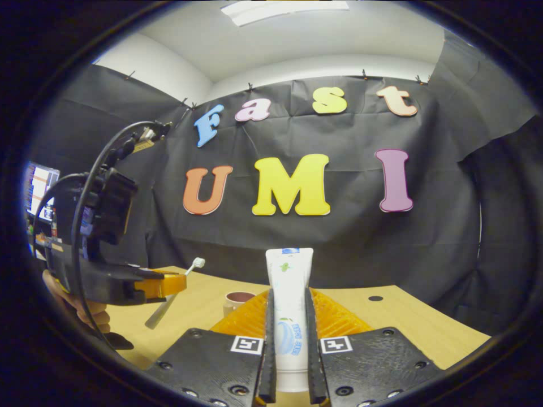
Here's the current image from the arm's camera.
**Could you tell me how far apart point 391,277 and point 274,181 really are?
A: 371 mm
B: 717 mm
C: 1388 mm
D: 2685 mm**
B

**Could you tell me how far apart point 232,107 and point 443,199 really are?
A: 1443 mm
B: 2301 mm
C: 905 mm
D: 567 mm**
A

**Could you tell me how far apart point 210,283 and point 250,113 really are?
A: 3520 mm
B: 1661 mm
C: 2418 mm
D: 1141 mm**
D

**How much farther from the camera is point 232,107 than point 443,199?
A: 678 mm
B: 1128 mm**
A

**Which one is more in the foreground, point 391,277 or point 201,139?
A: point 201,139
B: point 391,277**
B

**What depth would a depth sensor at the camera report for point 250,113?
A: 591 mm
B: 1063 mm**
B

